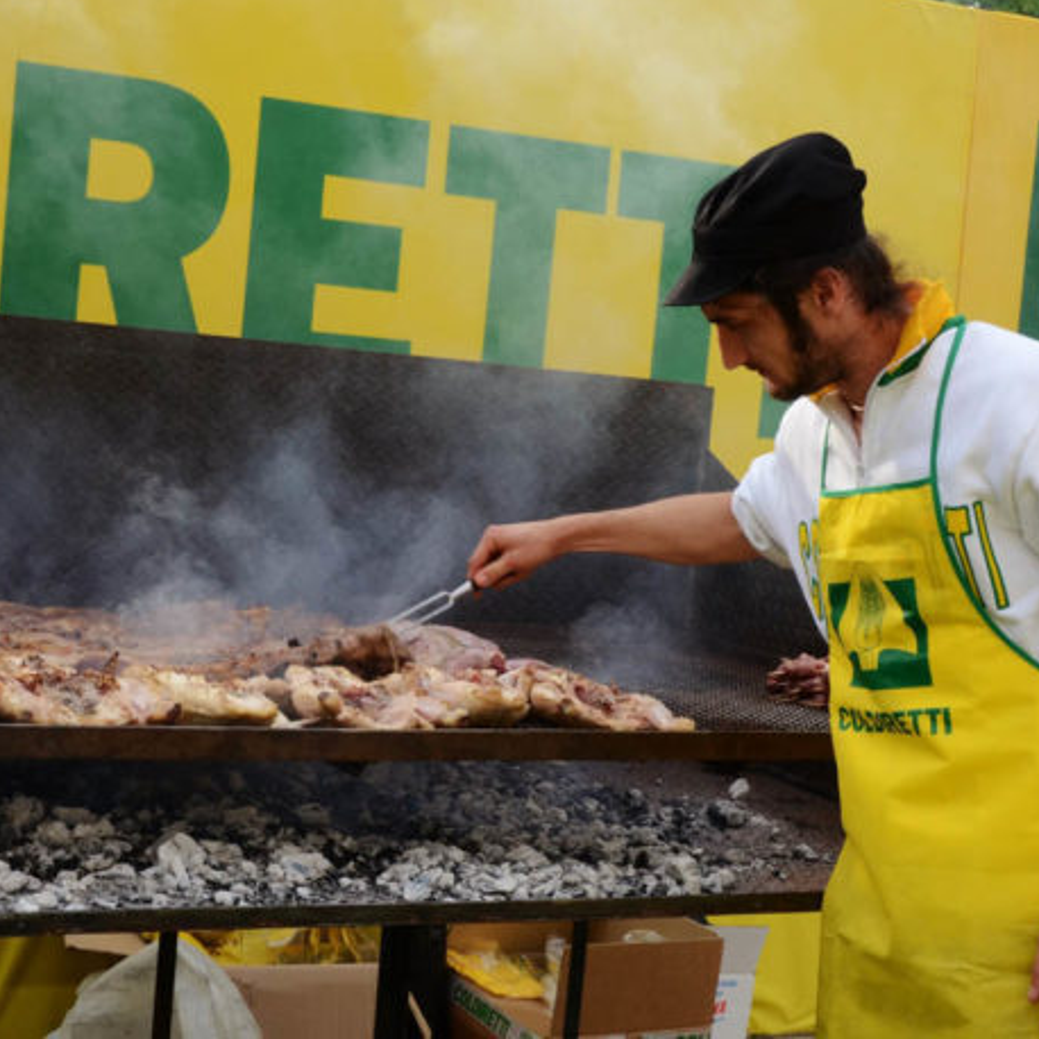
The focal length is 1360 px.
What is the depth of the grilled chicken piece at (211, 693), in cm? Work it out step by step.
Edge pixels: (116, 676), (275, 702)
Actual size ~ 32.2 cm
Size in the image = sqrt((275 - 116)**2 + (702 - 676)**2) = 161 px
Depth = focal length * actual size / size in the image = 1360 * 32.2 / 161 = 272.0 cm
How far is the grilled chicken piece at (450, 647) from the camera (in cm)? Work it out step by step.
Edge pixels: (398, 637), (506, 660)
Actual size ~ 28.8 cm
Size in the image = sqrt((506 - 398)**2 + (660 - 637)**2) = 110 px
Depth = focal length * actual size / size in the image = 1360 * 28.8 / 110 = 356.1 cm
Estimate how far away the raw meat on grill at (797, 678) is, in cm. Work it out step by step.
Edge pixels: (765, 681), (829, 681)
Actual size ~ 16.9 cm
Size in the image = 829 - 765 = 64 px
Depth = focal length * actual size / size in the image = 1360 * 16.9 / 64 = 359.1 cm
